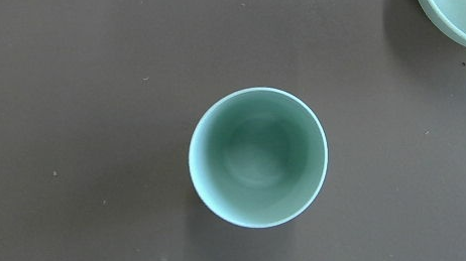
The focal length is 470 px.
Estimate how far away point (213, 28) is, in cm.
35.2
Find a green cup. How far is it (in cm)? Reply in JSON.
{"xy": [257, 156], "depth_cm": 33.6}
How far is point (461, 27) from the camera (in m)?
0.340
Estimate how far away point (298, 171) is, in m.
0.313
